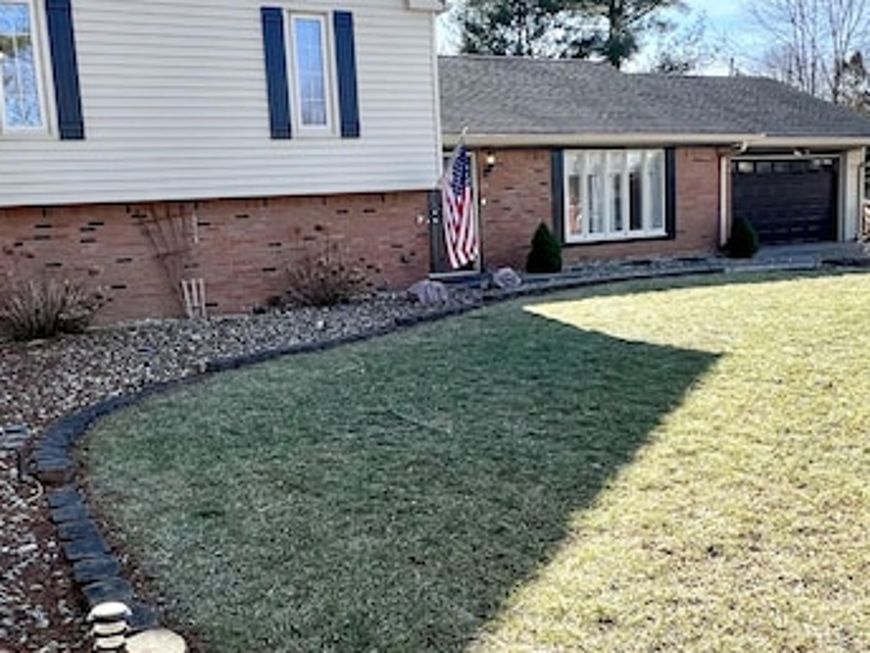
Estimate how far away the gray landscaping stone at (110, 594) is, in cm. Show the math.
Edges: (79, 594), (134, 592)
Physical size ≈ 22.0 cm
Apparent size = √((134 - 79)² + (594 - 592)²) = 55 px
Focal length ≈ 890 px
Depth = focal length · physical size / apparent size = 890 · 22.0 / 55 = 356.0 cm
